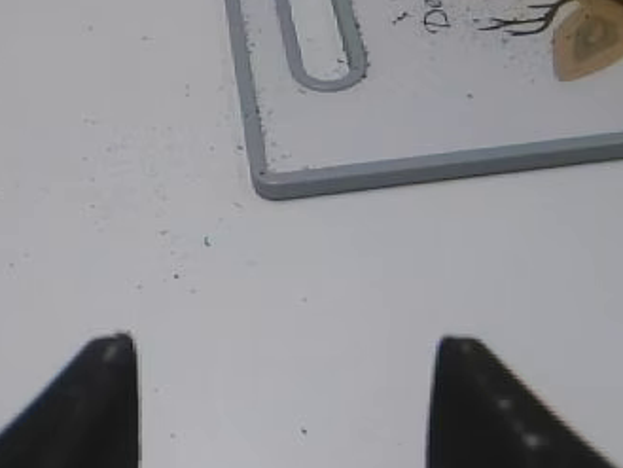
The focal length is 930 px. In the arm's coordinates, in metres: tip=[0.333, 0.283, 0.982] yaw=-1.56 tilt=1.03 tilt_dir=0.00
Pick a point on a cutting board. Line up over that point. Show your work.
Cutting board: at (413, 112)
Spot straight below the gripper: below the picture
Gap right in the picture: about 0.072 m
Gap up in the picture: about 0.253 m
Picture right, in the arm's axes = (cos(yaw), sin(yaw)) = (cos(-1.56), sin(-1.56)) = (0.011, -1.000)
Picture up, in the arm's axes = (-sin(yaw), cos(yaw)) = (1.000, 0.011)
Move = gap right * picture right + gap up * picture up = 0.072 * (0.011, -1.000) + 0.253 * (1.000, 0.011) = (0.254, -0.069) m
New position = tip + move = (0.333, 0.283) + (0.254, -0.069) = (0.587, 0.214) m
Length of the move = sqrt(0.254^2 + (-0.069)^2) = 0.263 m
Lined up already (within 0.02 m)? 0.263 >= 0.02, so no
